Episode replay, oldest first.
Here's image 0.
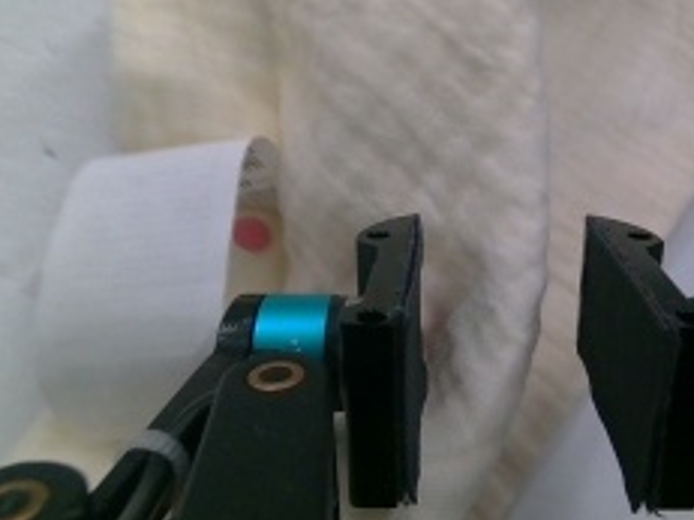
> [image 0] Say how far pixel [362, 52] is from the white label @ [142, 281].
The real-world distance between pixel [362, 52] and the white label @ [142, 281] is approximately 0.06 metres.
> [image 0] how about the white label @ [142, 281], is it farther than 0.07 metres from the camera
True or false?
true
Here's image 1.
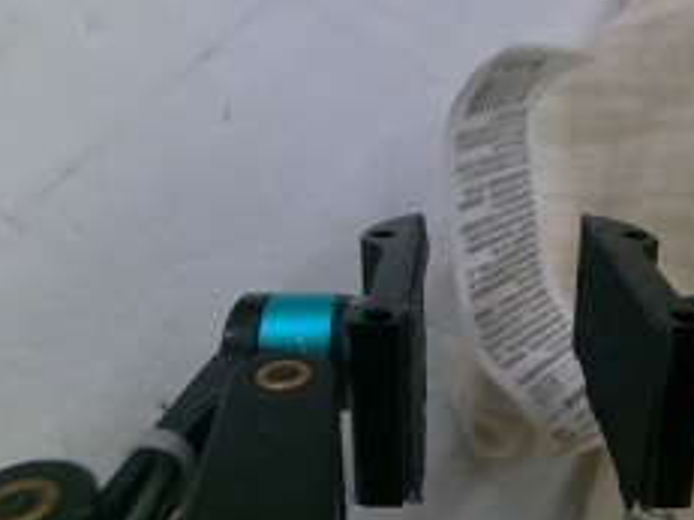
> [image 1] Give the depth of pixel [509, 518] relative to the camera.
The range from the camera to pixel [509, 518] is 0.12 metres.
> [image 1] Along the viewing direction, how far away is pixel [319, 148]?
Judging by eye, pixel [319, 148] is 0.15 metres from the camera.
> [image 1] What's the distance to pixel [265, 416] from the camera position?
The camera sees pixel [265, 416] at a depth of 0.06 metres.
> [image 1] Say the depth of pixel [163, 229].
The z-distance from the camera to pixel [163, 229] is 0.14 metres.
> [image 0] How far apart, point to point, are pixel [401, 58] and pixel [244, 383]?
Between pixel [401, 58] and pixel [244, 383], the distance is 0.09 metres.
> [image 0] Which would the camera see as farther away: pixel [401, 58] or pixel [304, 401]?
From the camera's viewpoint, the farther of pixel [401, 58] and pixel [304, 401] is pixel [401, 58].
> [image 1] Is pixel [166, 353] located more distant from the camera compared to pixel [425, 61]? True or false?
false
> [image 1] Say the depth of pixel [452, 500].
Seen from the camera, pixel [452, 500] lies at a depth of 0.12 metres.
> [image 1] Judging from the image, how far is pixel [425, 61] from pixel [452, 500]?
Straight-line distance, pixel [425, 61] to pixel [452, 500]: 0.10 metres.
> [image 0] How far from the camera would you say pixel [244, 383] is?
Judging by eye, pixel [244, 383] is 0.07 metres from the camera.
